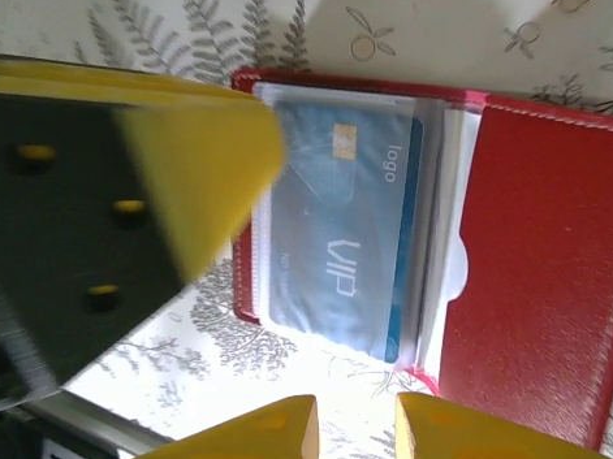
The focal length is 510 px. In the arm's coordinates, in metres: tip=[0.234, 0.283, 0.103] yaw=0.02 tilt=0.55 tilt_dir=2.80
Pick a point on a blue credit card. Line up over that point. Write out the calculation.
Blue credit card: at (342, 202)
Spot straight below the gripper: (473, 288)
Offset right in the picture ~ -0.047 m
Offset up in the picture ~ 0.023 m
Picture right, in the arm's axes = (cos(yaw), sin(yaw)) = (cos(0.02), sin(0.02)) = (1.000, 0.020)
Picture up, in the arm's axes = (-sin(yaw), cos(yaw)) = (-0.020, 1.000)
Move = offset right * picture right + offset up * picture up = -0.047 * (1.000, 0.020) + 0.023 * (-0.020, 1.000) = (-0.047, 0.022) m
New position = tip + move = (0.234, 0.283) + (-0.047, 0.022) = (0.187, 0.305) m
Length of the move = sqrt((-0.047)**2 + 0.022**2) = 0.052 m
Lined up before the move (within 0.02 m)? 0.052 >= 0.02, so no
